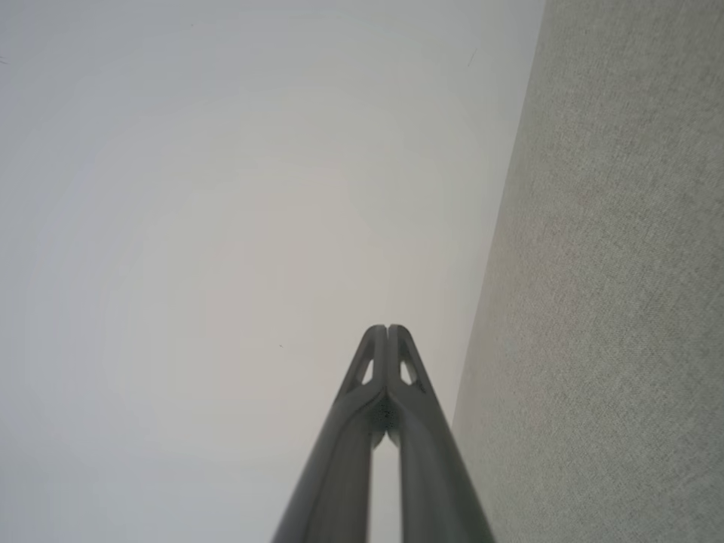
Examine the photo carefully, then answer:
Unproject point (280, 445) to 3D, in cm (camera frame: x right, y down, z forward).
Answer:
(-17.4, 37.6, 80.7)

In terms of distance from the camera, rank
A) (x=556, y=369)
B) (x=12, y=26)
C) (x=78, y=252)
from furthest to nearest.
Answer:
(x=78, y=252)
(x=12, y=26)
(x=556, y=369)

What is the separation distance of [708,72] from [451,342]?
56.9 centimetres

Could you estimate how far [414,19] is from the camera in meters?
0.443

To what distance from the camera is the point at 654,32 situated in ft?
0.497

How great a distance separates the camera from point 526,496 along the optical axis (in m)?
0.286

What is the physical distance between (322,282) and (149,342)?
0.323 metres

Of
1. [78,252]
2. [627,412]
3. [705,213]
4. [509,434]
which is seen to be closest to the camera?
[705,213]

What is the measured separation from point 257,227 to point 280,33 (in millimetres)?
261

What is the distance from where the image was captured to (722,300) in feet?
0.401

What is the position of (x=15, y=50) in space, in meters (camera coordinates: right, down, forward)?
(-0.421, -0.268, 0.446)

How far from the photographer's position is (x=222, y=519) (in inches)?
35.95

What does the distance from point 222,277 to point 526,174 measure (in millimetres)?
482

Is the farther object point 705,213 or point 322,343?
point 322,343

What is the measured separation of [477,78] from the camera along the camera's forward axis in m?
0.476

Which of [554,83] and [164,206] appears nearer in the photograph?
[554,83]

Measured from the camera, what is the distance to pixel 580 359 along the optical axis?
211 millimetres

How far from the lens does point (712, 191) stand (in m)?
0.125

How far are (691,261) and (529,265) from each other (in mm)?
151

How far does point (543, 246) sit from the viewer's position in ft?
0.854

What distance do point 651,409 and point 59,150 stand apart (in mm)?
672

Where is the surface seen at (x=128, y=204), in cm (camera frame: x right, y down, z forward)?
(-33.4, -9.6, 54.3)

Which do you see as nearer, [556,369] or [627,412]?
[627,412]
